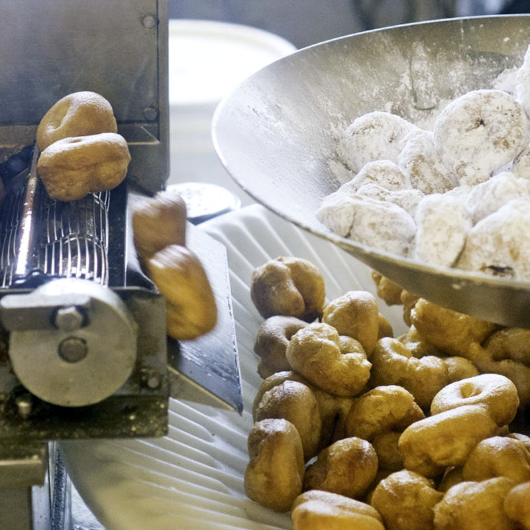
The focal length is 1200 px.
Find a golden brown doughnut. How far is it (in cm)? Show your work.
Location: (444, 439)
Endpoints: (403, 459), (489, 417)
Size in pixels = sqrt((489 - 403)^2 + (459 - 417)^2) = 96 px
Actual size: about 6.8 cm
Depth = focal length * actual size / size in pixels = 1200 * 6.8 / 96 = 85.0 cm
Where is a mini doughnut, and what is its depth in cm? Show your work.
Location: (368, 221)
Endpoints: (320, 205), (413, 237)
Size in pixels = sqrt((413 - 320)^2 + (237 - 205)^2) = 98 px
Actual size: about 6.4 cm
Depth = focal length * actual size / size in pixels = 1200 * 6.4 / 98 = 78.4 cm
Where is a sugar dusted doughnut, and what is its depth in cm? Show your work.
Location: (83, 165)
Endpoints: (40, 177), (128, 152)
Size in pixels = sqrt((128 - 40)^2 + (177 - 152)^2) = 91 px
Actual size: about 6.7 cm
Depth = focal length * actual size / size in pixels = 1200 * 6.7 / 91 = 88.4 cm
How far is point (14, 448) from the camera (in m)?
0.778
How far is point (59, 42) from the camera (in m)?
0.956
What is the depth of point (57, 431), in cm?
77.4
